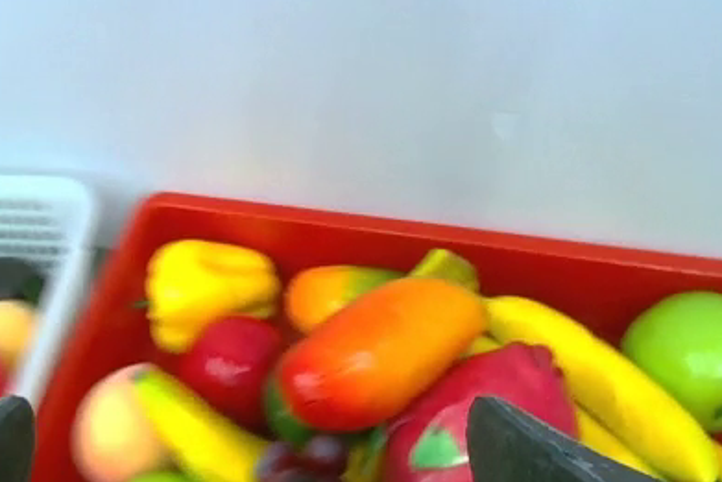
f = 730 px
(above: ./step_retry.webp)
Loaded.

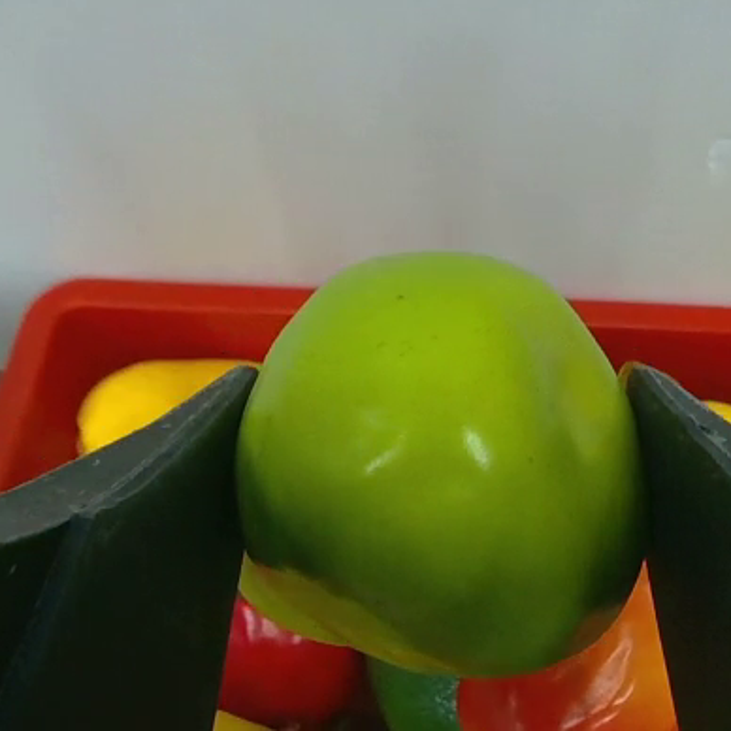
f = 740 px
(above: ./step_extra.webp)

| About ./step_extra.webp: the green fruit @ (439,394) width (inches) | 2.6 |
